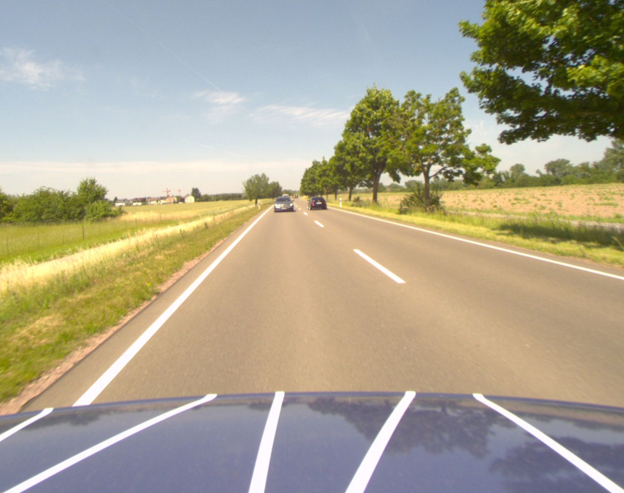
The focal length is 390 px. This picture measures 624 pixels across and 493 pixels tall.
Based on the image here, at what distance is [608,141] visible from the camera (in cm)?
1251

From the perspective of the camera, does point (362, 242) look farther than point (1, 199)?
No

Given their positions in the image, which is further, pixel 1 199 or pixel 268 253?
pixel 1 199

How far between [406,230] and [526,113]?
665cm

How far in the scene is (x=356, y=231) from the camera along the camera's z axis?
16731 mm

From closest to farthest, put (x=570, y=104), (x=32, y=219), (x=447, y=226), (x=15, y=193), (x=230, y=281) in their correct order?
(x=230, y=281) < (x=570, y=104) < (x=447, y=226) < (x=32, y=219) < (x=15, y=193)

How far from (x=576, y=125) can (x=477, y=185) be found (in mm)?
13862

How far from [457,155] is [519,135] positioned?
1458 cm

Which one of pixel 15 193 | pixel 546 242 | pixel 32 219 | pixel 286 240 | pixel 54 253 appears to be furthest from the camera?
pixel 15 193

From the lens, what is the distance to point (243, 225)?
21352 mm

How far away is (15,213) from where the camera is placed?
147 feet

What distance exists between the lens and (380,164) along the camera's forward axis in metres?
39.3

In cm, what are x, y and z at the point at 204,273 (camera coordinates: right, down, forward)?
(-242, 57, 853)

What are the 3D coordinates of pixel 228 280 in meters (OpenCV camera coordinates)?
(-1.70, 0.66, 7.75)

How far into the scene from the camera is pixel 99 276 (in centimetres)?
874

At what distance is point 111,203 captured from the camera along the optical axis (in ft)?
159

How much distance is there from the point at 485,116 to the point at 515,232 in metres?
4.53

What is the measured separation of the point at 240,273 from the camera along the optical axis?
27.8 ft

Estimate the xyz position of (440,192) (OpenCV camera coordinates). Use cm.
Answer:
(921, -405, 2882)

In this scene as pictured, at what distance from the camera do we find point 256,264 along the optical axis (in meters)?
9.43

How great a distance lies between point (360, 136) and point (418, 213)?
15.7m

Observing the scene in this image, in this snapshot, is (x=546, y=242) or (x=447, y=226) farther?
(x=447, y=226)

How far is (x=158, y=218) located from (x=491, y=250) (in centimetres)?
4343
